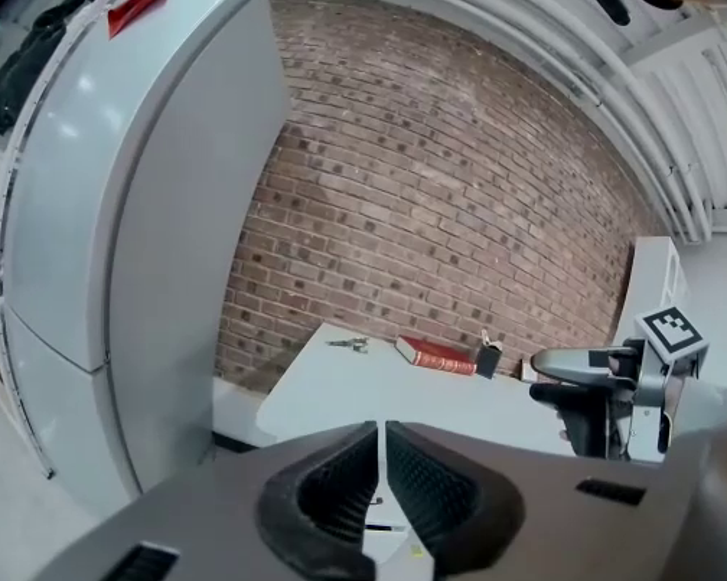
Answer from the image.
The z-distance from the camera to point [393, 189] is eighty centimetres.
In this image, the depth of point [444, 270] is roughly eighty-four centimetres.
Relative to the camera, point [219, 300] sits at a depth of seventy-one centimetres.
From the viewpoint of this photo, point [543, 340] is eighty-nine centimetres away.
